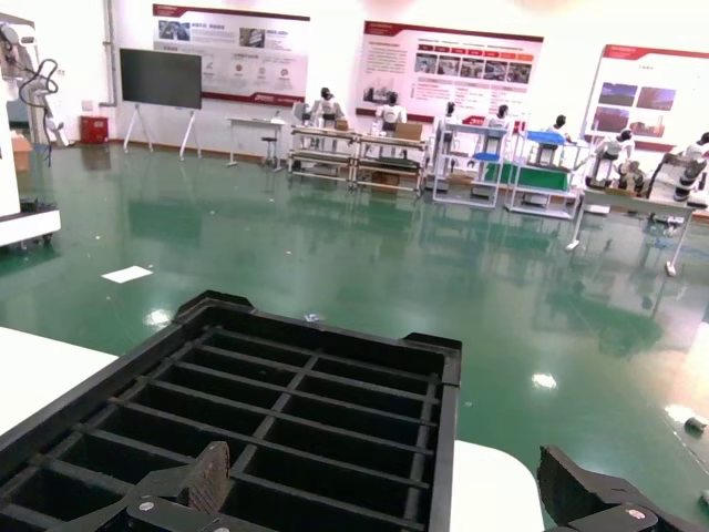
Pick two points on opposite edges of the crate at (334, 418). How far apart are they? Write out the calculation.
Physical size: about 35.2 cm
Edge pixels: (40, 411), (455, 413)
Size in the image = sqrt((455 - 40)^2 + (413 - 411)^2) = 415 px
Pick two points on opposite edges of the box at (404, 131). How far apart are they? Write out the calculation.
Physical size: about 40.3 cm
Edge pixels: (394, 131), (422, 131)
Size in the image = 422 - 394 = 28 px
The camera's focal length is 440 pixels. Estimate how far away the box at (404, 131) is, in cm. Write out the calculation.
Depth = focal length * physical size / size in the image = 440 * 40.3 / 28 = 633.3 cm
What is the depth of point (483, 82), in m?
6.499
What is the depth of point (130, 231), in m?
3.660
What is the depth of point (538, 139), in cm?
601.3
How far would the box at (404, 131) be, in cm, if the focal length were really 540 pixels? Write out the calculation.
Depth = focal length * physical size / size in the image = 540 * 40.3 / 28 = 777.2 cm
